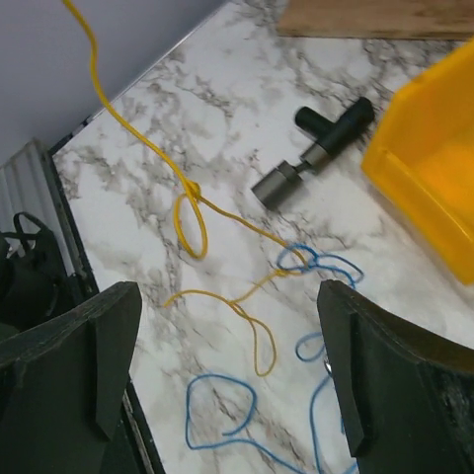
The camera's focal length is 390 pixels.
Operator: how far left or right do the fingers have to go to be in line with the yellow bin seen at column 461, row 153
Robot: 7.0 inches to the right
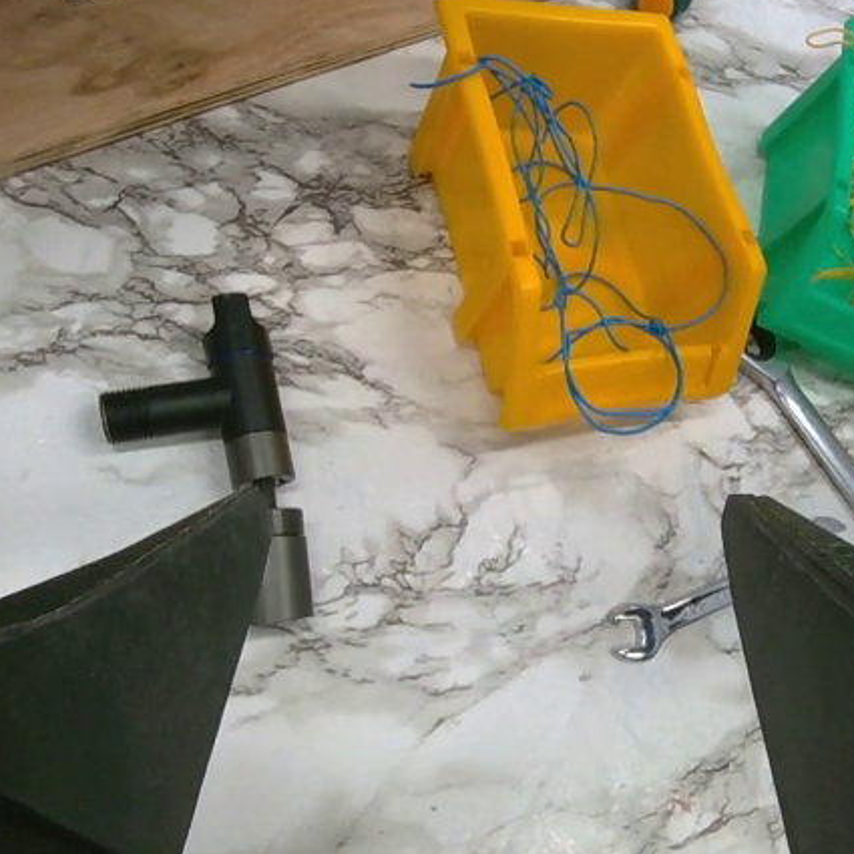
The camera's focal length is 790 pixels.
Operator: how far left or right do the fingers have to go to be in line with the black T-shaped fitting seen at column 232, row 402
Robot: 4.2 inches to the left
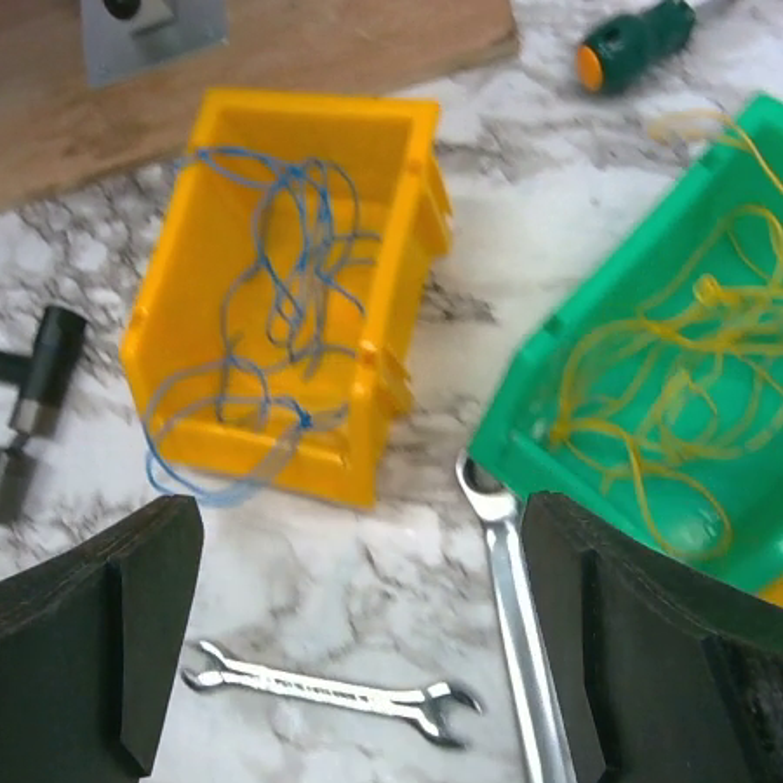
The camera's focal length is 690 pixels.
Operator: how far left or right do the fingers have to go to be in line with the yellow bin seen at column 376, row 138
Robot: 0.1 inches to the right
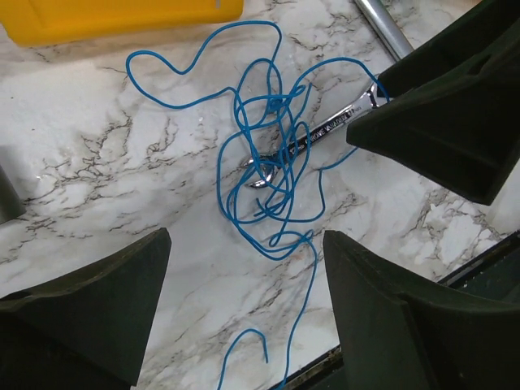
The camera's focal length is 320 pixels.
Operator: how far left or right do the fingers have to go to be in line with the smaller yellow bin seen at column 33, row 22
Robot: 3.9 inches to the left
